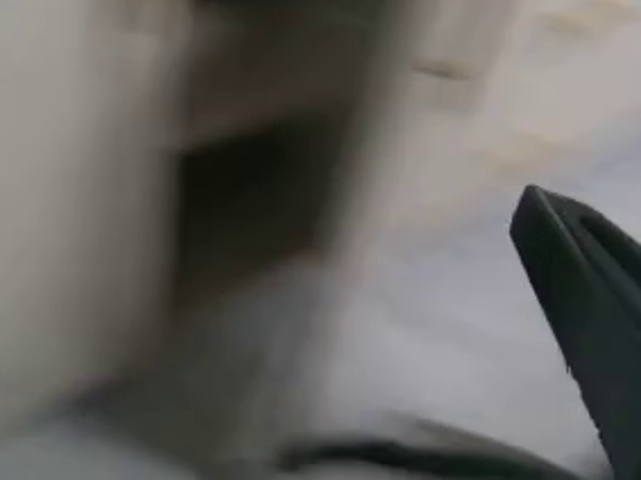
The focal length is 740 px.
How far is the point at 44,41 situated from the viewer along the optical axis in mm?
431

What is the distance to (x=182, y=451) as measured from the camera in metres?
0.84

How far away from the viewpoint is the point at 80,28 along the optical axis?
44.3cm

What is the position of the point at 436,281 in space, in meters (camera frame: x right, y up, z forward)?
(0.154, -0.058, 1.059)

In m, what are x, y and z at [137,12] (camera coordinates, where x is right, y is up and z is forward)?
(-0.119, 0.148, 0.468)

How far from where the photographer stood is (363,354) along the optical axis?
3.071 feet

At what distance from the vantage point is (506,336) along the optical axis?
3.402 ft

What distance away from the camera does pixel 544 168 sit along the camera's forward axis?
1.07 metres

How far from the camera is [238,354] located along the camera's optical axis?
34.82 inches

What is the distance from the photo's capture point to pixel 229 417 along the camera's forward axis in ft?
2.75

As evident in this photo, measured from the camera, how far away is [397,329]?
98.0 centimetres

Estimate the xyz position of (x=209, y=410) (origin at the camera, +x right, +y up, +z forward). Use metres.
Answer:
(-0.129, -0.197, 0.839)
